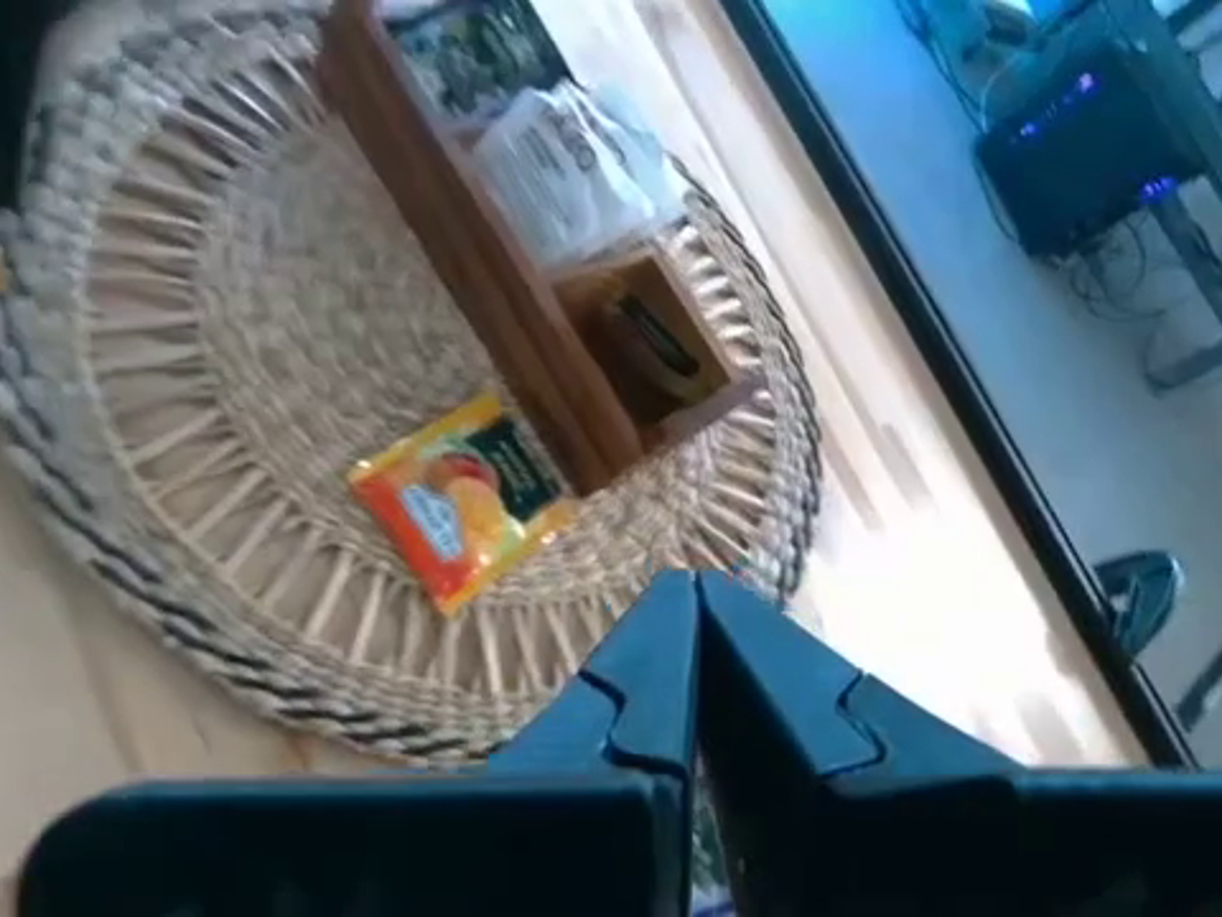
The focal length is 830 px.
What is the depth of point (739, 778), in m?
0.081
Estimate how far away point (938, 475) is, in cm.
53.0
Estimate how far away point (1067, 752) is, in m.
0.484
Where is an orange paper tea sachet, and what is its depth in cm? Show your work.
Pixel: (462, 492)
Opposite edges: (418, 432), (512, 564)
Span in pixels = √((512 - 418)² + (564 - 432)²) = 162 px
Physical span ≈ 6.5 cm
Depth = focal length × physical span / span in pixels = 830 × 6.5 / 162 = 33.3 cm
